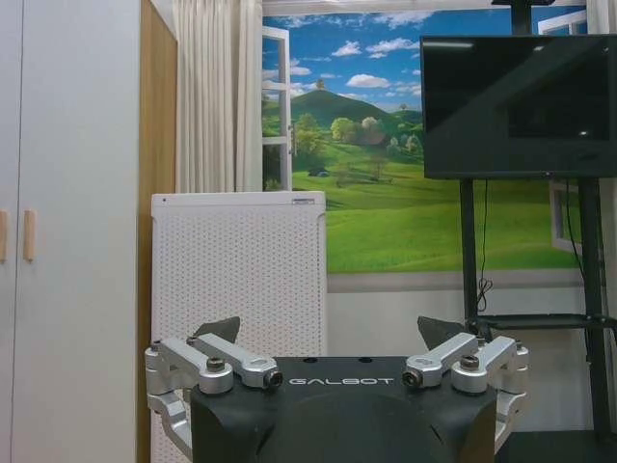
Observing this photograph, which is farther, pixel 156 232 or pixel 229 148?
pixel 229 148

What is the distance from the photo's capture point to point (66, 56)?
1293 millimetres

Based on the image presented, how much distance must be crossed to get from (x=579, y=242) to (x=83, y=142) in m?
2.05

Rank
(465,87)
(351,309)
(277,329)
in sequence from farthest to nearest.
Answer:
(351,309) > (465,87) > (277,329)

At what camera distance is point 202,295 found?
3.985 feet

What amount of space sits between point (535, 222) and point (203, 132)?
5.014ft

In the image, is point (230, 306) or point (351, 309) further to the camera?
point (351, 309)

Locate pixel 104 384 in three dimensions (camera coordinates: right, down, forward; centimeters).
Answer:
(-68.1, 49.1, 124.7)

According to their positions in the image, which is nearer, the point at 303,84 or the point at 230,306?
the point at 230,306

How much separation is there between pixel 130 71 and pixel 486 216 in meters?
1.55

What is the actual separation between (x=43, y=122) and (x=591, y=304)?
7.265 ft

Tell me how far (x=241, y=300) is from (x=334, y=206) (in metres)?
0.71

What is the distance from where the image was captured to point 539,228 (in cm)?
171.4

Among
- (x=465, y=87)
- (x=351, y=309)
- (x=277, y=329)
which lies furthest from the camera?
(x=351, y=309)

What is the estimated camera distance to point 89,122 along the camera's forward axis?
1282 millimetres

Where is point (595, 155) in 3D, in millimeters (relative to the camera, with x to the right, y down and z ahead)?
(1121, -316, 1487)

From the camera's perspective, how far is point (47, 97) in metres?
1.29

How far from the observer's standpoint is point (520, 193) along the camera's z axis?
172.2cm

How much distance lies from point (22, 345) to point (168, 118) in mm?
973

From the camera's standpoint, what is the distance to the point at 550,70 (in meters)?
1.49

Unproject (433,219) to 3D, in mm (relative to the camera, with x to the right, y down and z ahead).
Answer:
(558, -76, 1730)

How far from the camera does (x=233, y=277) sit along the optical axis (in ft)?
3.98

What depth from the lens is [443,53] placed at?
147.7 cm
